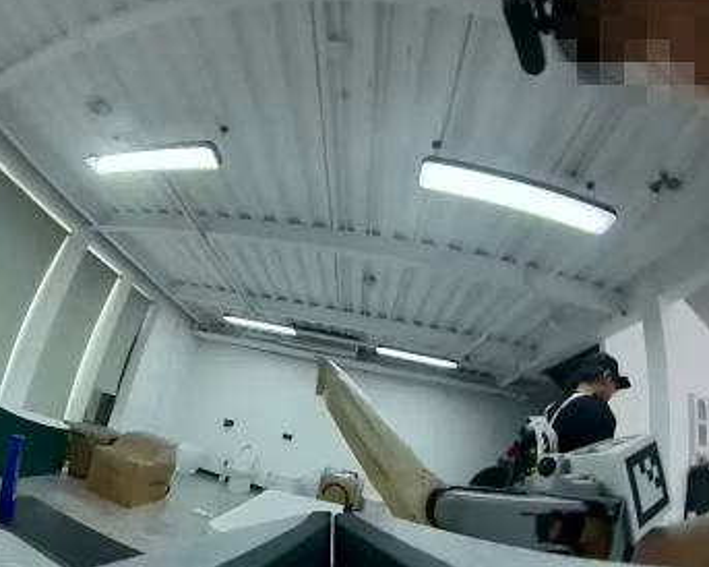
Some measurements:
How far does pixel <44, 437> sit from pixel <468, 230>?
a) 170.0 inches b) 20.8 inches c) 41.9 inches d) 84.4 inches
a)
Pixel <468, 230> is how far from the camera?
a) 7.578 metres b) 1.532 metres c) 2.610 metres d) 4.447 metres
c)
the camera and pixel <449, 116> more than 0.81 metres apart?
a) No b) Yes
b)
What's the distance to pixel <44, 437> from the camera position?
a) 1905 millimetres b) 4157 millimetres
a)
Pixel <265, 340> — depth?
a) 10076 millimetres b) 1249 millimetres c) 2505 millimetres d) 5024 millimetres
d)
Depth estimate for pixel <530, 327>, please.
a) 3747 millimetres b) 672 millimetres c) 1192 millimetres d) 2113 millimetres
a)
